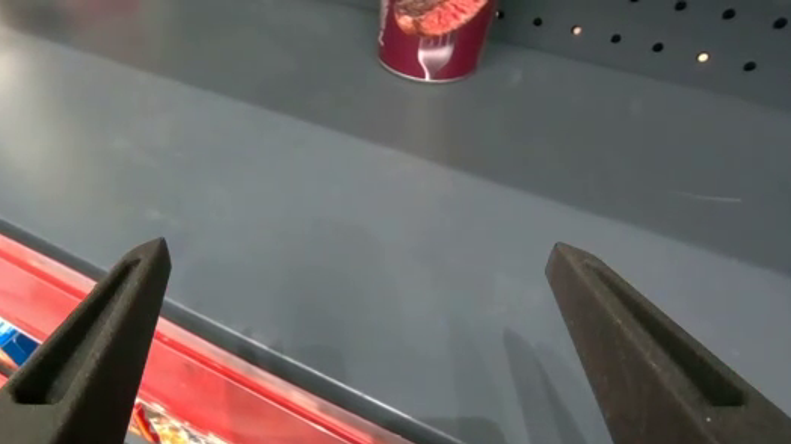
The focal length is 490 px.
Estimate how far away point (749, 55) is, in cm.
29.4
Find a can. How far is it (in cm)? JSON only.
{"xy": [430, 29], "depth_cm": 28.2}
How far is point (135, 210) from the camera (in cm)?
22.7
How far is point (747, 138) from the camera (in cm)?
26.9
